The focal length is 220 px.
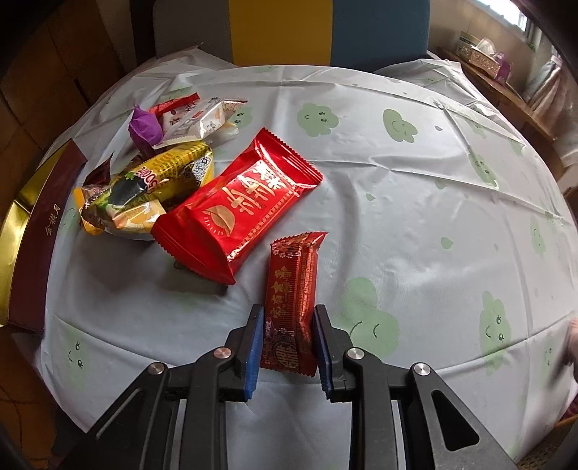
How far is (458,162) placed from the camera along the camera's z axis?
18.1cm

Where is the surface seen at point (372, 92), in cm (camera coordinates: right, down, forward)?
(11.8, -22.2, 23.2)

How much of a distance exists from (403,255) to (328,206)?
6.5cm

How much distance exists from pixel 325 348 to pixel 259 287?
2.49 inches

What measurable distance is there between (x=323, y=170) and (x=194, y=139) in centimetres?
10.7

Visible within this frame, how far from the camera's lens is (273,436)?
0.096 meters

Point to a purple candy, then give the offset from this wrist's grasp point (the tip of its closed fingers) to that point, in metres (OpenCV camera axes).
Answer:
(145, 125), offset (-0.121, -0.144, 0.007)

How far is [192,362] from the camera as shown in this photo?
0.377 ft

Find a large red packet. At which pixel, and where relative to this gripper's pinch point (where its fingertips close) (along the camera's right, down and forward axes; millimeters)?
[238,203], offset (-31, -67, 2)

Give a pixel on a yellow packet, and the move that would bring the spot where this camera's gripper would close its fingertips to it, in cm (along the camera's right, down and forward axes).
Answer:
[152, 184], offset (-8.8, -8.0, -1.0)

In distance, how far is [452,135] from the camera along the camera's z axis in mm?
201

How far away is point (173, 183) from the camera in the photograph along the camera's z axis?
134 millimetres

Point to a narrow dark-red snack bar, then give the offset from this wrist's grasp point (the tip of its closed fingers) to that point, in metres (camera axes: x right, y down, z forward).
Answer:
(293,289), offset (0.002, -0.018, -0.016)

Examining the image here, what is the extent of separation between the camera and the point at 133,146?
20.1 centimetres

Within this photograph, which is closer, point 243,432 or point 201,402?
point 201,402

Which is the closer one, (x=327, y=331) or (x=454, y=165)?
(x=327, y=331)

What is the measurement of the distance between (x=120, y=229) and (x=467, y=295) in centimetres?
24.5

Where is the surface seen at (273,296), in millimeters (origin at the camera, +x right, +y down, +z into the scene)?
(-7, 23, 117)

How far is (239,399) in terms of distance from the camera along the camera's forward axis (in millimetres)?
63

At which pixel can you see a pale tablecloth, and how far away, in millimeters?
[415, 217], 154 millimeters

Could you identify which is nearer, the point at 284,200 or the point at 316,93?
the point at 284,200

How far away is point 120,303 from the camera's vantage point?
0.130 meters
